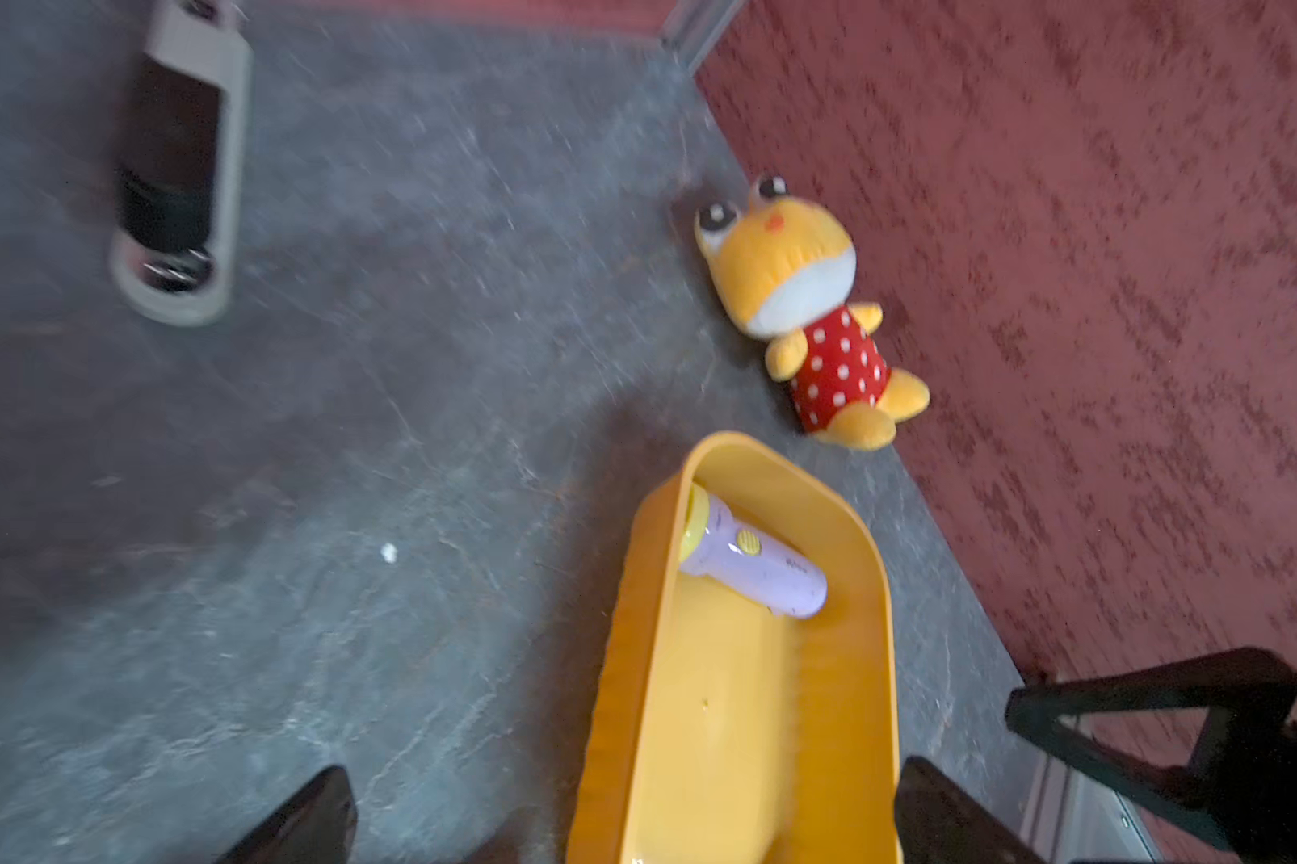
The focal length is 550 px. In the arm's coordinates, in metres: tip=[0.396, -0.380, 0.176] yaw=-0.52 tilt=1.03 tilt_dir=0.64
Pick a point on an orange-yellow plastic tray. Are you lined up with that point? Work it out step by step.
Orange-yellow plastic tray: pixel (736, 845)
Spot straight below the gripper: (401, 769)
Gap right in the picture ≈ 0.178 m
Gap up in the picture ≈ -0.037 m
Picture right, in the arm's axes = (cos(yaw), sin(yaw)) = (cos(-0.52), sin(-0.52)) = (0.868, -0.497)
Picture up, in the arm's axes = (-sin(yaw), cos(yaw)) = (0.497, 0.868)
Move = gap right × picture right + gap up × picture up = 0.178 × (0.868, -0.497) + (-0.037) × (0.497, 0.868) = (0.136, -0.121) m
Goal = tip + move = (0.396, -0.380) + (0.136, -0.121) = (0.532, -0.501) m
Distance to move = √(0.136² + (-0.121)²) = 0.182 m
Lined up (within 0.02 m)? 0.182 ≥ 0.02, so no
